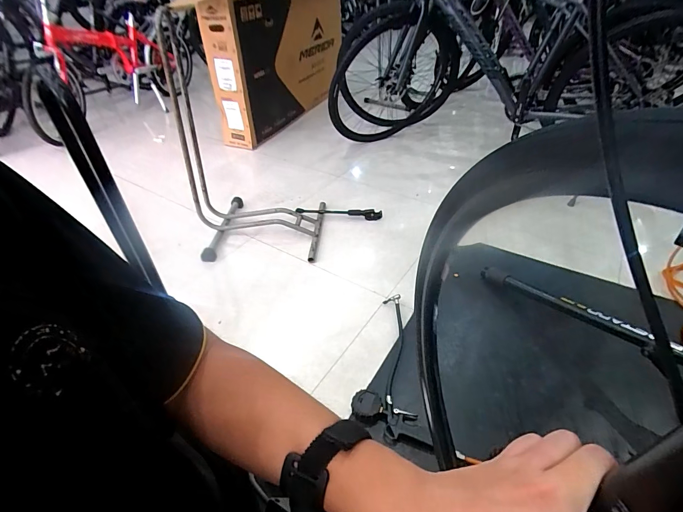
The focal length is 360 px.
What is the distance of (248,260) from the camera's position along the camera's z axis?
4.630 ft

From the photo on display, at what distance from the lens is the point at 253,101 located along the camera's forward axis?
2.079 metres

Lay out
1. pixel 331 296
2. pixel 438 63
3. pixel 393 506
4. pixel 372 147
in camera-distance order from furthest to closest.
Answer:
1. pixel 438 63
2. pixel 372 147
3. pixel 331 296
4. pixel 393 506

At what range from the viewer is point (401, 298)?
113.1cm

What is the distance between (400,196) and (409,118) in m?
0.956

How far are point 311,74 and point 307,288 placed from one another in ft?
6.313

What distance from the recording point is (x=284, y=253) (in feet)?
4.421

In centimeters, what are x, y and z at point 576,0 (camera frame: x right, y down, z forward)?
(98.1, -106.6, 149.9)

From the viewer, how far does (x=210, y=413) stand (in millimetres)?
289

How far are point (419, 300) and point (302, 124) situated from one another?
1.889m

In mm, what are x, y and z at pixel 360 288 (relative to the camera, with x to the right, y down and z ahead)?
(63, 108, 1180)

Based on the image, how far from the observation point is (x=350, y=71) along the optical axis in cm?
183.6

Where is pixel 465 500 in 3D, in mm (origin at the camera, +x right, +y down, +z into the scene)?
(75, 148, 218)

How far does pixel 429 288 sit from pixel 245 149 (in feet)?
5.937

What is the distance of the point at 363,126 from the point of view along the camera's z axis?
2103 mm

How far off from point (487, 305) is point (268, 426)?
98.1 centimetres

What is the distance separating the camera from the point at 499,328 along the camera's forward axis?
1058 millimetres

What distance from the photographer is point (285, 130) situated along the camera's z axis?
7.200 ft

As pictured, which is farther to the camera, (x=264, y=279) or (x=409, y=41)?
(x=409, y=41)

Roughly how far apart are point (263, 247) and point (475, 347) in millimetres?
825

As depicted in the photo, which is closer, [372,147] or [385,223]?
[385,223]

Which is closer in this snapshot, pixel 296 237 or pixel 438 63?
pixel 296 237

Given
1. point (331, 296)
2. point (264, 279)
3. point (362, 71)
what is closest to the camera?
point (331, 296)
